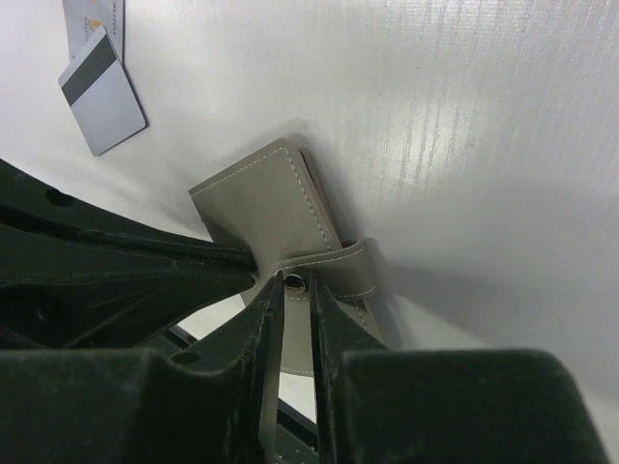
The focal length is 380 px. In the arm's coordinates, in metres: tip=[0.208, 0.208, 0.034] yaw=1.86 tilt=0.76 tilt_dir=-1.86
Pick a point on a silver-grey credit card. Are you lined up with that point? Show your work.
Silver-grey credit card: pixel (95, 86)
Where the gripper would land if it went straight down: (307, 276)
Error right in the image ≈ -0.170 m
Error up in the image ≈ 0.061 m
Image right, in the arm's axes = (cos(yaw), sin(yaw)) = (cos(1.86), sin(1.86)) = (-0.285, 0.958)
Image up, in the arm's axes = (-sin(yaw), cos(yaw)) = (-0.958, -0.285)
Move = error right * image right + error up * image up = -0.170 * (-0.285, 0.958) + 0.061 * (-0.958, -0.285) = (-0.010, -0.180) m
Goal = tip + move = (0.208, 0.208) + (-0.010, -0.180) = (0.198, 0.028) m
Length of the move = sqrt((-0.010)^2 + (-0.180)^2) = 0.180 m
Lined up (within 0.02 m)? 0.180 >= 0.02, so no
